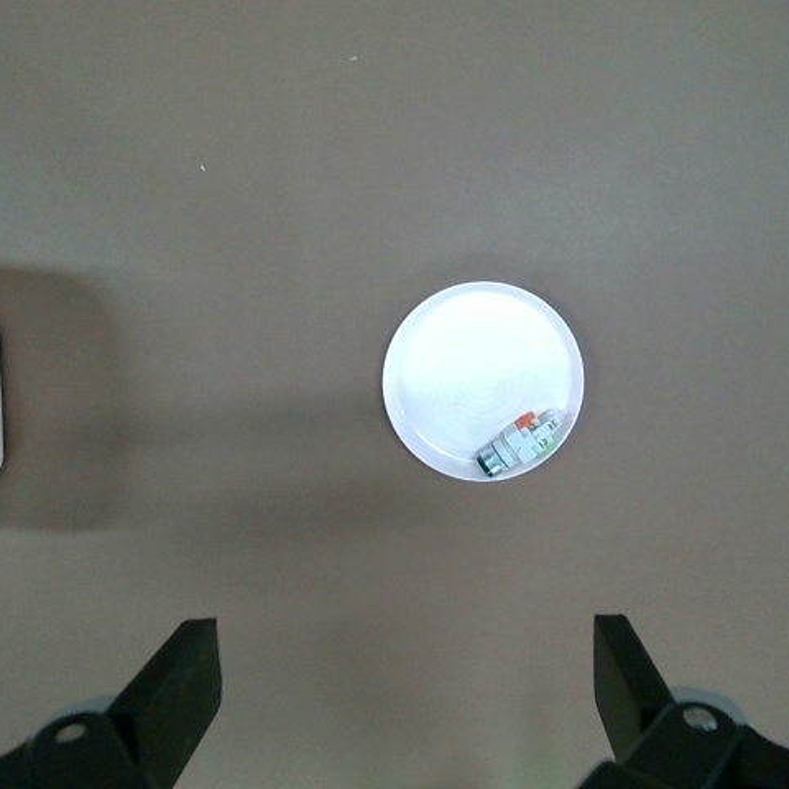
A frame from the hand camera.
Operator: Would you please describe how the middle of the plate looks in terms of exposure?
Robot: Bright and overexposed
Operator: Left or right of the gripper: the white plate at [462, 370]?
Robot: Right
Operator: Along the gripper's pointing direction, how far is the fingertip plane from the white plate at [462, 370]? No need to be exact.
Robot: Approximately 44 cm
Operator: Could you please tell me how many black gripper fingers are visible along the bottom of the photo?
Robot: There are two black gripper fingers.
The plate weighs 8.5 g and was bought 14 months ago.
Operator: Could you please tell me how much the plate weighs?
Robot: 8.5 g
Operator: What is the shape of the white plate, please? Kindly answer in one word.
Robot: Round
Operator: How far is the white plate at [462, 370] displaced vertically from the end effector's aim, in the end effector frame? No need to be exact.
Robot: Up by 3 cm
